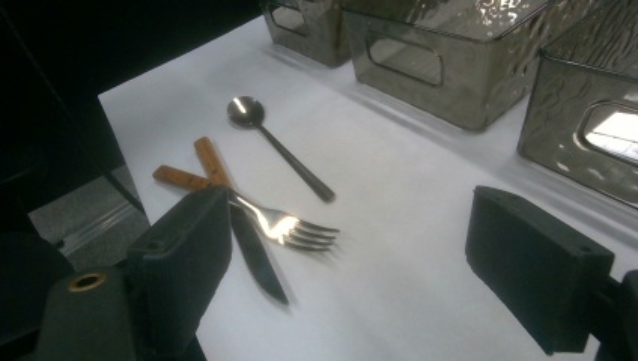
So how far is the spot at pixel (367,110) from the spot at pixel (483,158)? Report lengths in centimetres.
about 11.5cm

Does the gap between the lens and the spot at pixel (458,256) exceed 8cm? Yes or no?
yes

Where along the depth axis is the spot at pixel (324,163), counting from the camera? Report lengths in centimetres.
about 27.4cm

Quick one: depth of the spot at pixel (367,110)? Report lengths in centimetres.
about 31.0cm

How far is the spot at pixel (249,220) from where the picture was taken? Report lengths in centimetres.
about 24.8cm

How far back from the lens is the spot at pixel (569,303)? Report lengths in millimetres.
about 65mm

